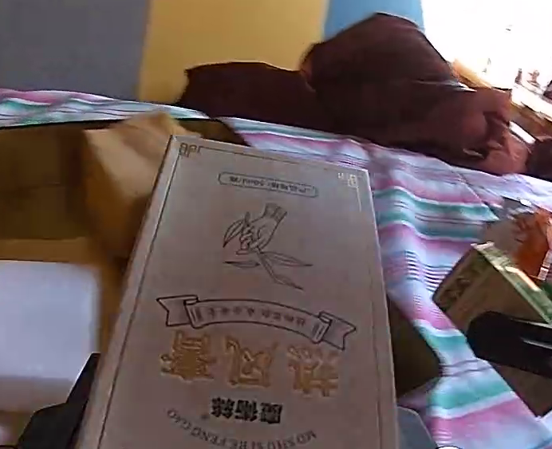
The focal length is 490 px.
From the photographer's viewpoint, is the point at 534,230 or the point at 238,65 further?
the point at 238,65

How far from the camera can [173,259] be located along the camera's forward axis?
0.314 ft

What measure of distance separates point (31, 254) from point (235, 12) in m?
0.844

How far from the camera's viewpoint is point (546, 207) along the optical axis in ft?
2.031

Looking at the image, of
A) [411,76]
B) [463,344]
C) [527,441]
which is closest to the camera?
[527,441]

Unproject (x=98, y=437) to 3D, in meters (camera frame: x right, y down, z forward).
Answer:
(-0.028, 0.035, 0.071)

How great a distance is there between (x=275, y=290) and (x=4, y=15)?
1.042 m

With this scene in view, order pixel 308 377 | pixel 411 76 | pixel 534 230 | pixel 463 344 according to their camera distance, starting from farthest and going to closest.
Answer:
pixel 411 76 → pixel 534 230 → pixel 463 344 → pixel 308 377

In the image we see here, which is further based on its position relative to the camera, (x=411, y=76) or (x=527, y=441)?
(x=411, y=76)

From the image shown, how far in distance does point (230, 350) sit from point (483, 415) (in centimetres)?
24.7

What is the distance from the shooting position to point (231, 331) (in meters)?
0.088

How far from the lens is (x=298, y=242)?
105 mm

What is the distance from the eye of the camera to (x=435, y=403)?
0.262m

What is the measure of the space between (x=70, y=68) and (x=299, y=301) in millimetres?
1005

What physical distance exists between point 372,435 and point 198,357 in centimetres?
3.4

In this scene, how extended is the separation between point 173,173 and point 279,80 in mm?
551

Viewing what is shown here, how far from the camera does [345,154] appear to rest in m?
0.535

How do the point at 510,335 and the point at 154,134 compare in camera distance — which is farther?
the point at 154,134

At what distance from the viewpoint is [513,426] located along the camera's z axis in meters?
0.265

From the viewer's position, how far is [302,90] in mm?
613

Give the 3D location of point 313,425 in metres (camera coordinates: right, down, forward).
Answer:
(0.007, 0.034, 0.079)

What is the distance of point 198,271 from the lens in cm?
9.5

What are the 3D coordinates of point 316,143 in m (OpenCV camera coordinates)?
(0.046, -0.090, 0.544)
